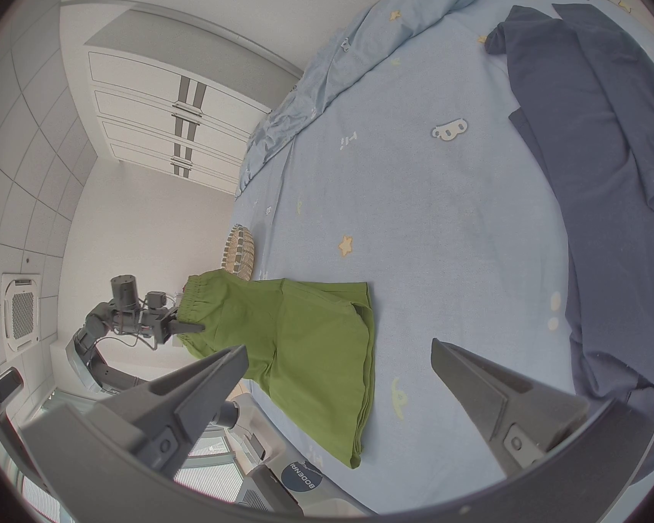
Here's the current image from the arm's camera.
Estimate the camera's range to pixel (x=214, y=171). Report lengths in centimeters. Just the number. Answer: 187.1
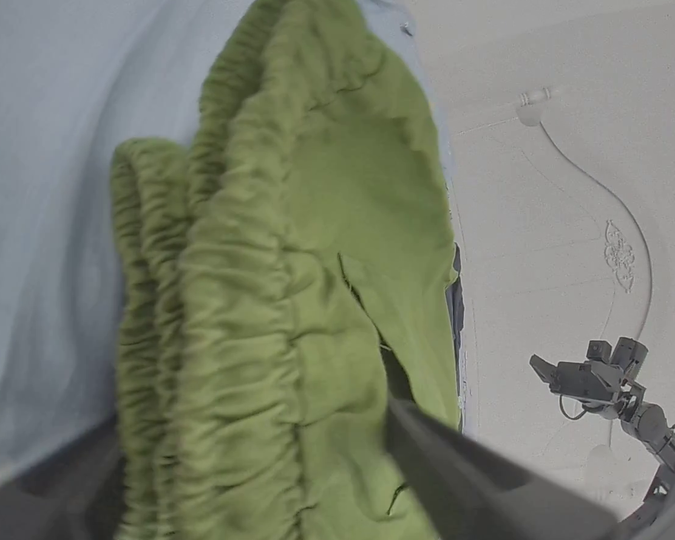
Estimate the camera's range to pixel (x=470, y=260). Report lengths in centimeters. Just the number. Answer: 107.3
